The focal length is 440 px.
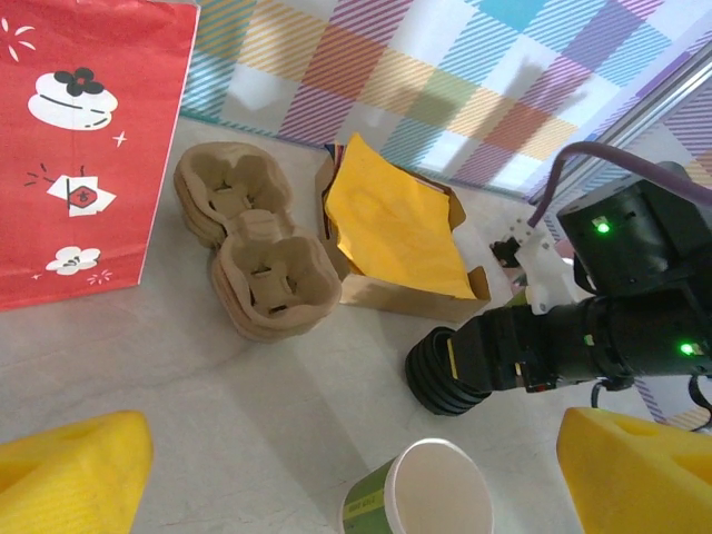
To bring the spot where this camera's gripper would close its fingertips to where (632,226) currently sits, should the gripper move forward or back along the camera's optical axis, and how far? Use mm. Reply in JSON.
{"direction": "forward", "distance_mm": 153}

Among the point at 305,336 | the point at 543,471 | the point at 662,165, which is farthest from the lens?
the point at 543,471

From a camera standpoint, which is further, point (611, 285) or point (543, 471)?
point (543, 471)

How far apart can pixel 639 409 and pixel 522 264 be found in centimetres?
51.7

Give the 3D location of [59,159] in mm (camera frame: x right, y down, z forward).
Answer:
(-170, -64, 254)

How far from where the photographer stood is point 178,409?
1.186 ft

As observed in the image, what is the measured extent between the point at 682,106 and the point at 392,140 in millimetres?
515

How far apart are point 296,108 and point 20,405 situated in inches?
18.79

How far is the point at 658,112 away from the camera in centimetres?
76.7

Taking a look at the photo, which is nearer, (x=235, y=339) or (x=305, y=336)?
(x=235, y=339)

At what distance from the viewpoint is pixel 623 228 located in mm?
248

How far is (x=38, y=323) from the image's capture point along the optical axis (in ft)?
1.137

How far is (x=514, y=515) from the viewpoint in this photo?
46.0cm

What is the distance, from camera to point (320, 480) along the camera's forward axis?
38.5 cm

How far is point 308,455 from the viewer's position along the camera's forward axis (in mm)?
392

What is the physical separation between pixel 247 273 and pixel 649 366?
333mm

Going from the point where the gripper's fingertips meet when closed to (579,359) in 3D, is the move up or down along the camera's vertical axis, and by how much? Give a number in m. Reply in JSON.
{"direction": "down", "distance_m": 0.028}

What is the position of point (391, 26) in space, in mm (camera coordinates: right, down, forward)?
(53, -308, 551)

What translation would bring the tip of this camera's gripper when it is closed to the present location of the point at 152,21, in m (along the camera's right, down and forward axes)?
(-0.098, -0.158, 0.122)

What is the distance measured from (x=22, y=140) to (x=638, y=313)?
0.368m

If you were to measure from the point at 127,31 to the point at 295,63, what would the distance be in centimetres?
38.2

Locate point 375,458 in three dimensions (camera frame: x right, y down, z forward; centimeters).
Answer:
(2.5, 18.4, 42.1)

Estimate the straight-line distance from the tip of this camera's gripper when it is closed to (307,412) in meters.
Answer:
0.340

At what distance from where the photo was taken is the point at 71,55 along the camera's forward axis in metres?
0.211

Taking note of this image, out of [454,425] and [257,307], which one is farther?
[454,425]

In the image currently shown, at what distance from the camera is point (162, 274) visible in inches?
16.64

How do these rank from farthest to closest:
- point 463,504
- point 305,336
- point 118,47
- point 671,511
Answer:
point 305,336 > point 463,504 > point 118,47 > point 671,511
